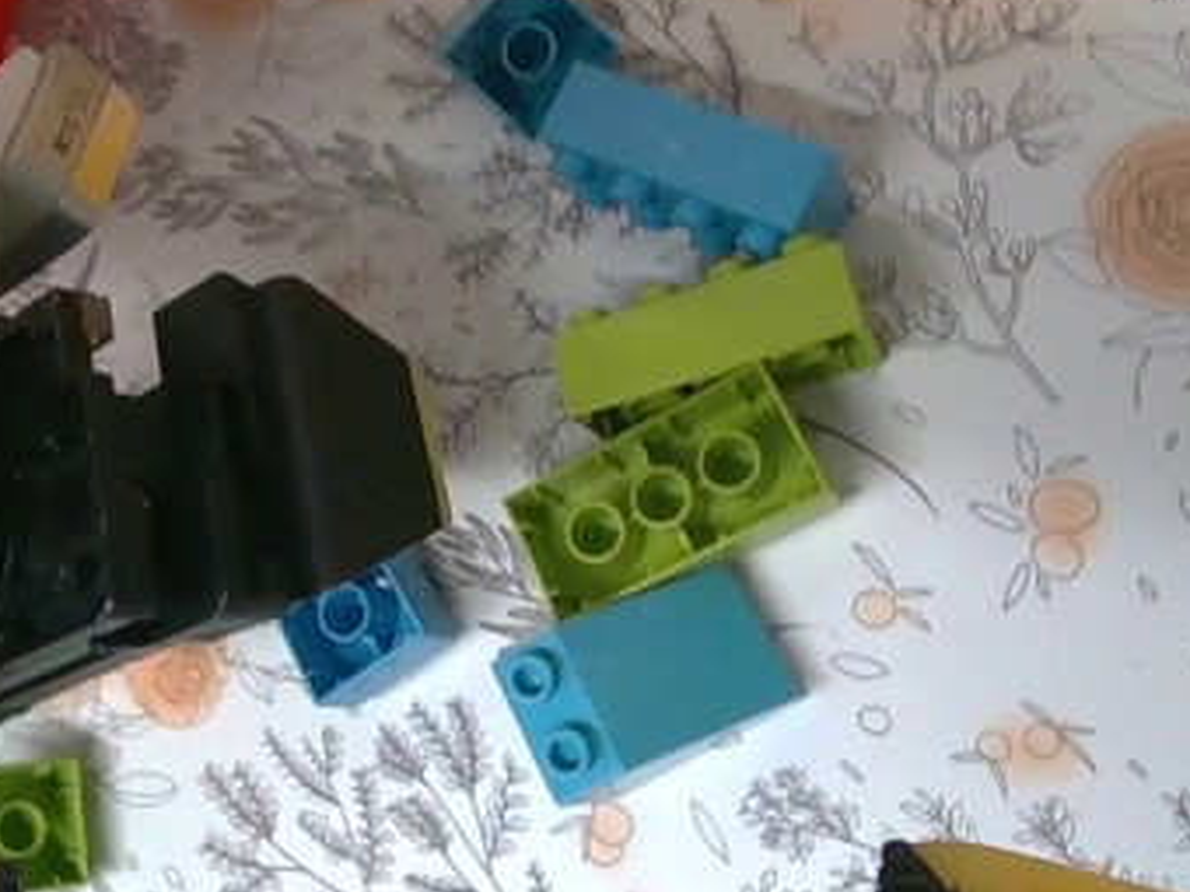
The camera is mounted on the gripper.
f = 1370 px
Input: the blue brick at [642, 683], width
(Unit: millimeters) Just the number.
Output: 32
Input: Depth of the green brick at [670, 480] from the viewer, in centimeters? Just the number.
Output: 29.2
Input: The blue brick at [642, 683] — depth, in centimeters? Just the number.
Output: 27.2
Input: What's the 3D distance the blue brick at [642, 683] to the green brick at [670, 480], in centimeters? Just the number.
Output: 4.5
